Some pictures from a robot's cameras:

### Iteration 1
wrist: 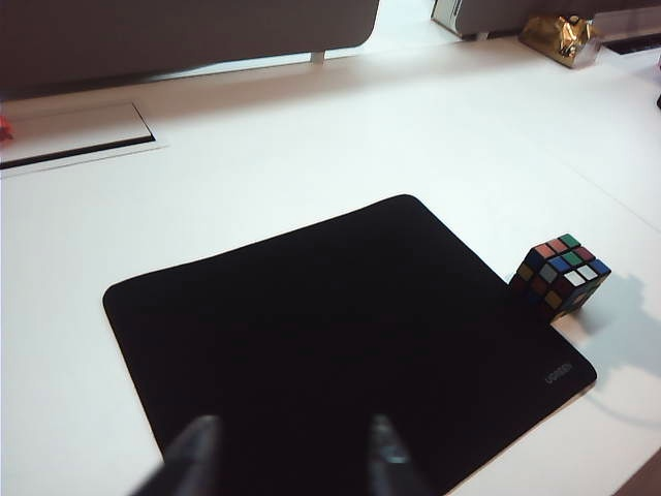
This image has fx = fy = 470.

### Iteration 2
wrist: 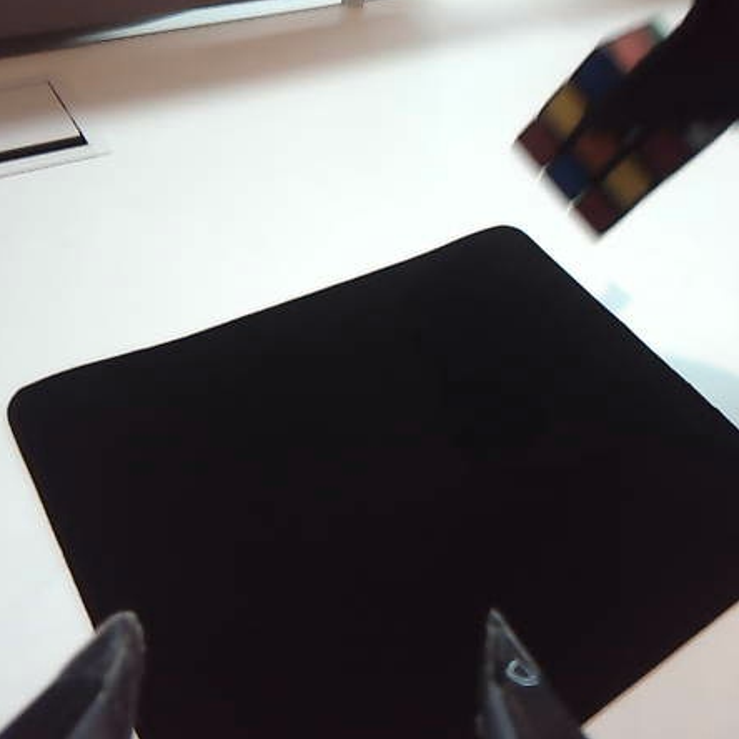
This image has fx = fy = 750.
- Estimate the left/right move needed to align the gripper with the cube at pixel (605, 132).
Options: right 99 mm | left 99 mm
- right 99 mm
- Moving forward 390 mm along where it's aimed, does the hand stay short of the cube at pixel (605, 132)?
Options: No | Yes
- No
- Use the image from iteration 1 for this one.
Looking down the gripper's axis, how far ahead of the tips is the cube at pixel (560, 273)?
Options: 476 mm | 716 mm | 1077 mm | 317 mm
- 317 mm
